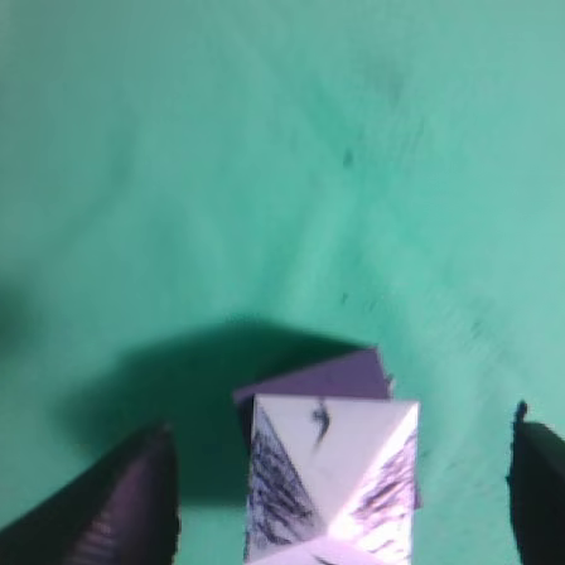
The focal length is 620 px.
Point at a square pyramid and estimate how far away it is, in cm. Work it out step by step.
Pixel: (333, 459)
Opposite edges: (250, 480), (414, 487)
Size in the image = √((414 − 250)² + (487 − 480)²) = 164 px
Physical size ≈ 6.1 cm
Depth = focal length × physical size / size in the image = 620 × 6.1 / 164 = 23.1 cm
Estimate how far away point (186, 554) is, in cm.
30.7
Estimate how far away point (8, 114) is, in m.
0.320
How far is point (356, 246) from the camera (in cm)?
33.1
